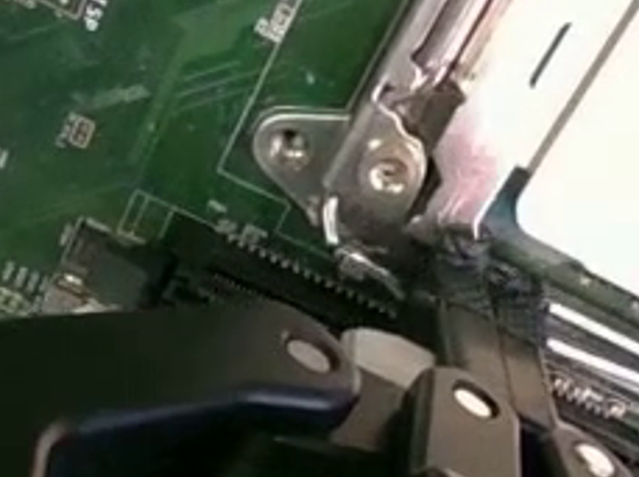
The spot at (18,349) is 55 millimeters above the tabletop.
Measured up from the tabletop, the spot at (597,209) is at 0 millimeters.
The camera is 134 millimeters above the tabletop.
